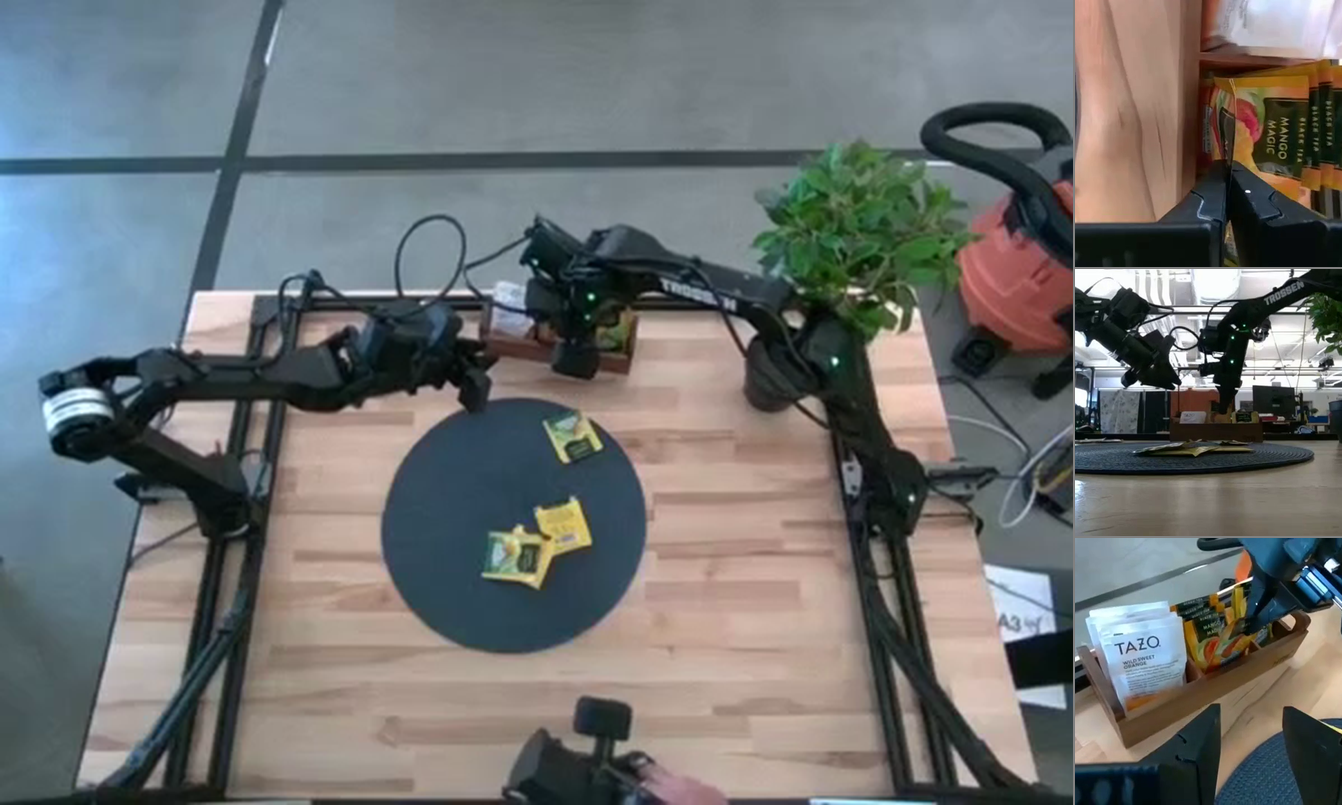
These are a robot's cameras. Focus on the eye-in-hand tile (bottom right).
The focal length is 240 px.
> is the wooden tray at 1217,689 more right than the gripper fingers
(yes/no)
no
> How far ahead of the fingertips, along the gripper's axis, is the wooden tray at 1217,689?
13.7 centimeters from the fingertips.
